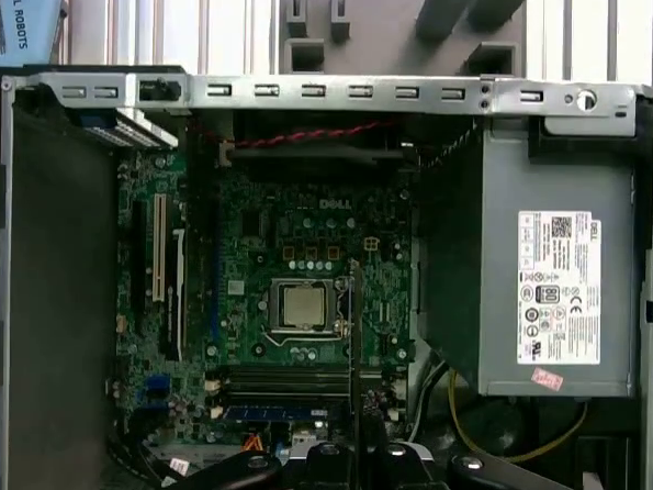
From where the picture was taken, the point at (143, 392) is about 35.6 cm away.
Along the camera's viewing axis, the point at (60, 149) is 28.9 cm out.
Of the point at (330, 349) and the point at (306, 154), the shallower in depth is the point at (306, 154).
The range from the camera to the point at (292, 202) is 36.0 cm.
